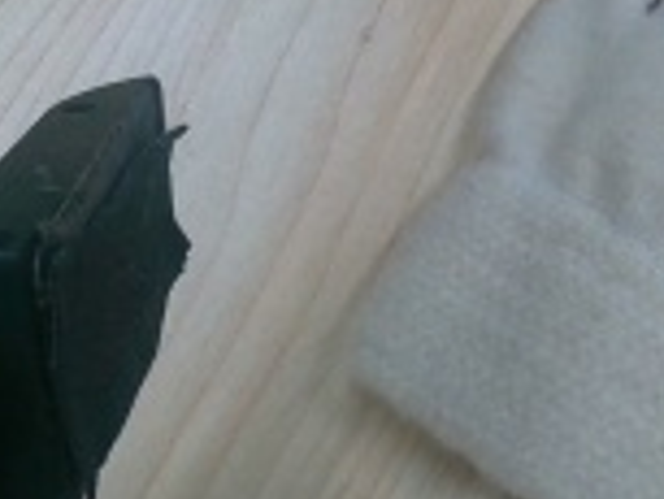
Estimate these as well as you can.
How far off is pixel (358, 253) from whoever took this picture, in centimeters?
20 cm
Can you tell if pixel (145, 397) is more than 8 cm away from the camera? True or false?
True
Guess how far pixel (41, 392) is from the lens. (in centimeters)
8 cm
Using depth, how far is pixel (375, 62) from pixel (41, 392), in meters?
0.15 m
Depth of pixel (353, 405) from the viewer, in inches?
7 in
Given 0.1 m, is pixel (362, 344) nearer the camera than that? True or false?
False
